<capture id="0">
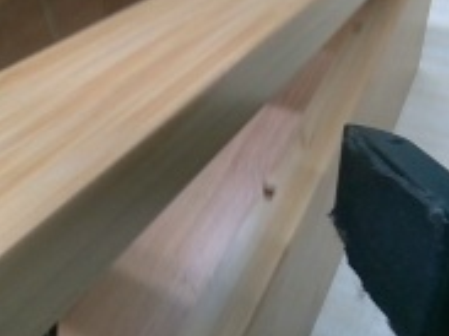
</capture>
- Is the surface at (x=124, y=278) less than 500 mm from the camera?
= Yes
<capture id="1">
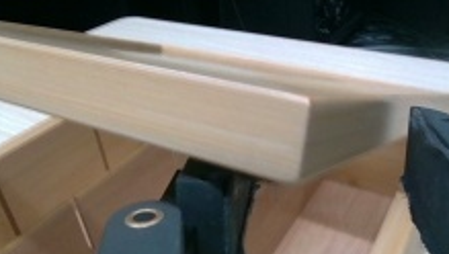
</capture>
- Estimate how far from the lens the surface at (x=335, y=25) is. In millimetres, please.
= 2141
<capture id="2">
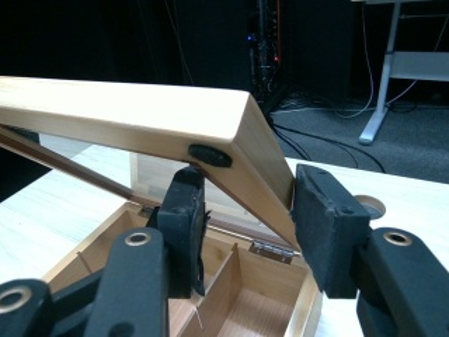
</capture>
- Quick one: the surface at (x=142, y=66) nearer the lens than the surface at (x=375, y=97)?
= Yes
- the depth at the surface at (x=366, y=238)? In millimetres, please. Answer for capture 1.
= 272
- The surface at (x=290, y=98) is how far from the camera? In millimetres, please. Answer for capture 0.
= 257
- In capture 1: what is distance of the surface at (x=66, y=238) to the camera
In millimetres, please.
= 223
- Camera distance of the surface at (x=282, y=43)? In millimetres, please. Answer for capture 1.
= 574
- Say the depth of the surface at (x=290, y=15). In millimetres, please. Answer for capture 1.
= 1740
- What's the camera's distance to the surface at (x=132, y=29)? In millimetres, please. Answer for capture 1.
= 680
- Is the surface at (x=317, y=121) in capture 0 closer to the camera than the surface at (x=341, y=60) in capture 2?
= Yes
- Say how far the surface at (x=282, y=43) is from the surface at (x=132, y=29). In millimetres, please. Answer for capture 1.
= 237
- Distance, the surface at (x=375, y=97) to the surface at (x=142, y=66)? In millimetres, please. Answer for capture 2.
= 1569
